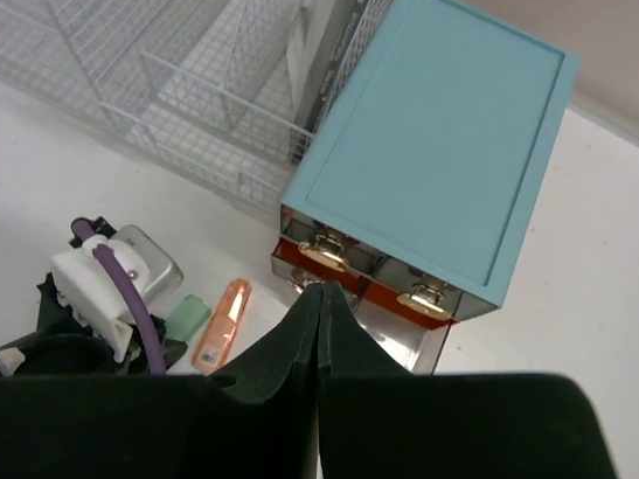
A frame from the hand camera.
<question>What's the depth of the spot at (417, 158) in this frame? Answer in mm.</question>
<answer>The camera is 329 millimeters from the spot at (417, 158).</answer>
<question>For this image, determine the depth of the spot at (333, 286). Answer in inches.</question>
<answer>Looks like 5.5 inches.</answer>
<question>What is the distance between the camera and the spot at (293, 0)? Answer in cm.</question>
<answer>Its depth is about 54.2 centimeters.</answer>
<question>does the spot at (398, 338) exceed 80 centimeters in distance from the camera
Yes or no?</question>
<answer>no</answer>
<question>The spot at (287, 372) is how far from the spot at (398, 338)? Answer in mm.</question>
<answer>Looks like 371 millimeters.</answer>
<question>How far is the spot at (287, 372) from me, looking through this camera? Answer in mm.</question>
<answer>The depth is 79 millimeters.</answer>
